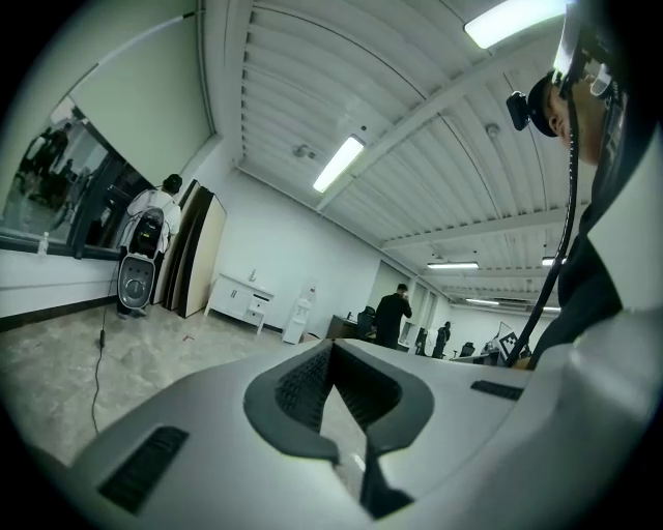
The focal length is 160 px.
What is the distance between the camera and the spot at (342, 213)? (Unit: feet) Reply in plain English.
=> Relative to the camera, the spot at (342, 213) sits at a depth of 11.7 feet.
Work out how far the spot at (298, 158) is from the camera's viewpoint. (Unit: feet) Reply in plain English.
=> The camera sees the spot at (298, 158) at a depth of 7.6 feet.
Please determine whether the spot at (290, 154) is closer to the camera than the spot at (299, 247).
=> Yes.
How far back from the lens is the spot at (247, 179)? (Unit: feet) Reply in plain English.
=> The spot at (247, 179) lies at roughly 9.5 feet from the camera.
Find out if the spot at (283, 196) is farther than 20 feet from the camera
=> No.
